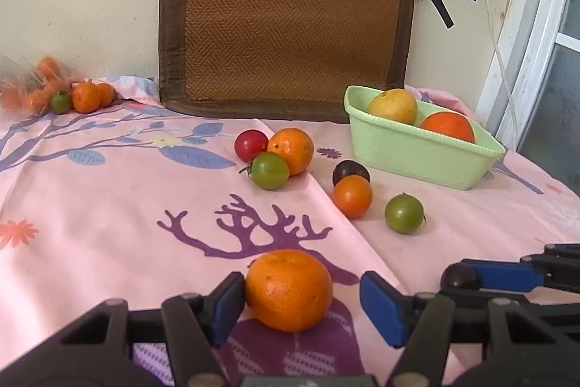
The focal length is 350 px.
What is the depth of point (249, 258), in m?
0.194
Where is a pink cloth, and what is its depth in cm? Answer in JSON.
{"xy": [53, 215], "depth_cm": 17.9}
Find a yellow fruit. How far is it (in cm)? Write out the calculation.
Pixel: (396, 104)
Endpoints: (374, 98), (417, 109)
Apparent size = √((417 - 374)² + (109 - 98)²) = 44 px
True size ≈ 5.4 cm
Distance = focal length · true size / apparent size = 350 · 5.4 / 44 = 43.0 cm
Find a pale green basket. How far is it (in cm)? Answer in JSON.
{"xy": [409, 150], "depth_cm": 31.4}
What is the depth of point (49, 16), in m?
0.318
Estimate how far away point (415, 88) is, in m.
0.608
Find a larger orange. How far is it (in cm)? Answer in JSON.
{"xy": [288, 285], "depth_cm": 13.9}
